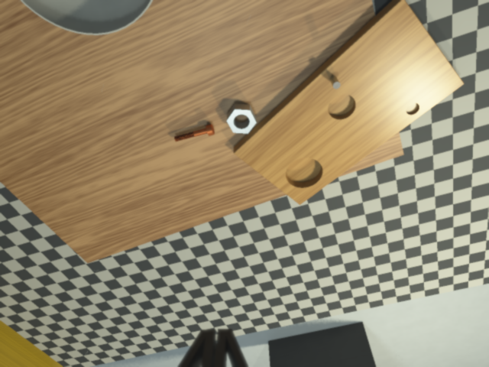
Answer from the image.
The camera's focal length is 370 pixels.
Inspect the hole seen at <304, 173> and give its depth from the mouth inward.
roughly 11 mm
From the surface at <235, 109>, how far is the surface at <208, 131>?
roughly 38 mm
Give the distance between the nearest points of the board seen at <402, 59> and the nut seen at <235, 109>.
roughly 6 mm
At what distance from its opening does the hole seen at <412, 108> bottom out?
roughly 4 mm
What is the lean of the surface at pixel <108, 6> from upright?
roughly 57°
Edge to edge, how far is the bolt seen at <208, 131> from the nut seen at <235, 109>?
roughly 18 mm
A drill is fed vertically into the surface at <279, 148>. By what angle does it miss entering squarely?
roughly 0°
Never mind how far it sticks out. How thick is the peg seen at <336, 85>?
roughly 7 mm
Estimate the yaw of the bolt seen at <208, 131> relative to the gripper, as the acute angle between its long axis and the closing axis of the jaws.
roughly 14°
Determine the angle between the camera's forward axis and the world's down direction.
roughly 37°
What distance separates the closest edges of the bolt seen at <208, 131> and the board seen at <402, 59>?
roughly 28 mm
